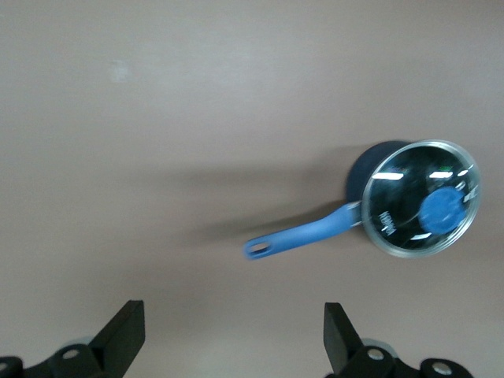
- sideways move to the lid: Right by 23.7 cm.
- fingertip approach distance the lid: 25.3 cm.
